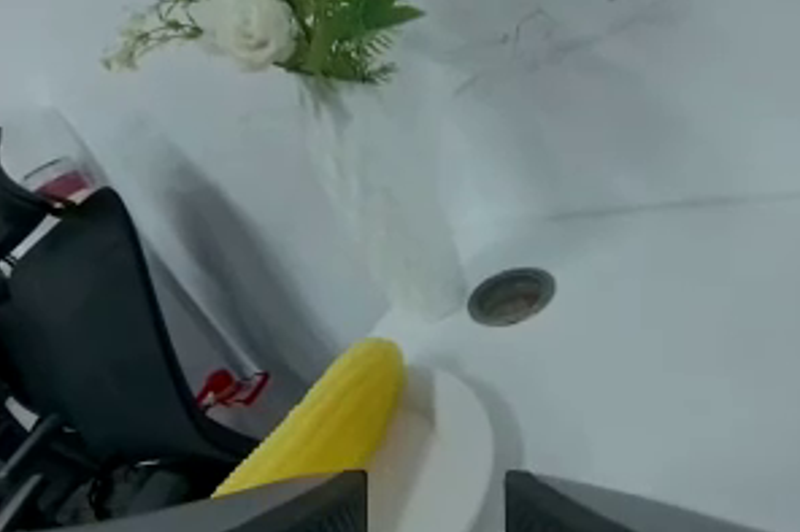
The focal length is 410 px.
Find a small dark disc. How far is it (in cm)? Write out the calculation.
Pixel: (506, 298)
Edges: (468, 297), (552, 297)
Apparent size = 552 - 468 = 84 px
Physical size ~ 6.7 cm
Distance from the camera = focal length * physical size / apparent size = 410 * 6.7 / 84 = 32.7 cm
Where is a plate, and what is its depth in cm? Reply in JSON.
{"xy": [444, 436], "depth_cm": 23.2}
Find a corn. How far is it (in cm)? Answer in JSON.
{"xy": [312, 425], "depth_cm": 21.1}
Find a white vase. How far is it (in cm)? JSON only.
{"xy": [393, 222], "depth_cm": 27.7}
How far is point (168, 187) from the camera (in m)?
0.75
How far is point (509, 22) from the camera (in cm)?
30.1
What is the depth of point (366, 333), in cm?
69.5
